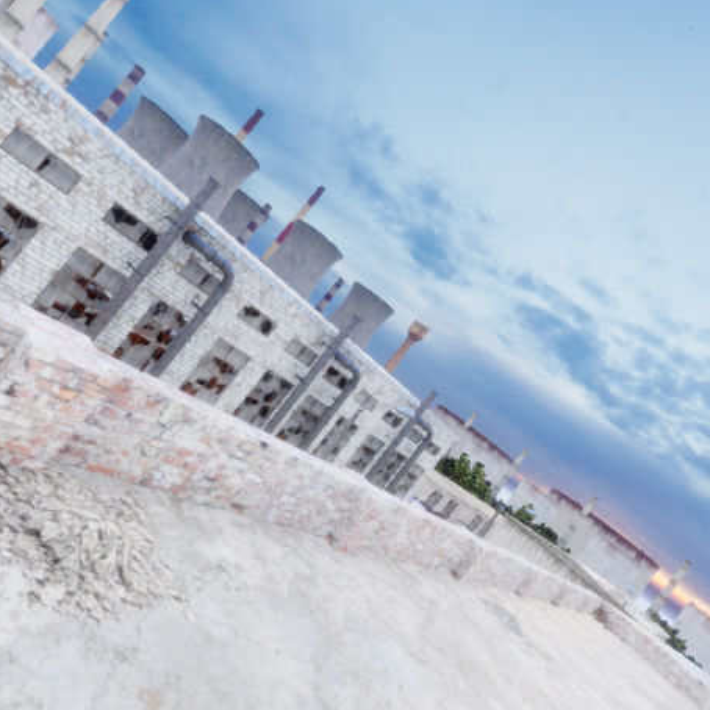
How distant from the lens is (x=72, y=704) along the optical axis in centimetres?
220

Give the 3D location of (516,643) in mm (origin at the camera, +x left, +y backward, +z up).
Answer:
(-2693, -8997, -4831)

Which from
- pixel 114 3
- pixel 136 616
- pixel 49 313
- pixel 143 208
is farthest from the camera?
pixel 114 3

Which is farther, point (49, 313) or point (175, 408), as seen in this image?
point (49, 313)

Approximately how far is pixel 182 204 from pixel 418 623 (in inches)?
831

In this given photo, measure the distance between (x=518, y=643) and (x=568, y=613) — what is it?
1039 cm

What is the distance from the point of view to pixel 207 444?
14.7 ft

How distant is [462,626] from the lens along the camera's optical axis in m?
7.54

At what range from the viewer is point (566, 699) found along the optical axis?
8170 mm

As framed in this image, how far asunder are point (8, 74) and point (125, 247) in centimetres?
778

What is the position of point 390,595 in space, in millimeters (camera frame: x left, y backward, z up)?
(-413, -6457, -2950)

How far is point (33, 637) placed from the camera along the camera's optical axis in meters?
2.32

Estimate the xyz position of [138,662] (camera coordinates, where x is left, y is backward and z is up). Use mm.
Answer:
(1140, -2661, -1599)

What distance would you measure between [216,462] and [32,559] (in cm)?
203

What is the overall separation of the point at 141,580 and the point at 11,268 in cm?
2135

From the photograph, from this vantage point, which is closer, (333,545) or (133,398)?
(133,398)

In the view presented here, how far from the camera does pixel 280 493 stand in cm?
550

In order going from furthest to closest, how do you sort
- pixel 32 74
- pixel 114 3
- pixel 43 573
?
1. pixel 114 3
2. pixel 32 74
3. pixel 43 573

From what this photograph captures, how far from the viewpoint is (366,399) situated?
192 ft

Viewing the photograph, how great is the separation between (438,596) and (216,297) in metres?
20.0

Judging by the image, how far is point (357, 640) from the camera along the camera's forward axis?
474 centimetres

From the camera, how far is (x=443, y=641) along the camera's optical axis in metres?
6.38

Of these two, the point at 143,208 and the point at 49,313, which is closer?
the point at 143,208
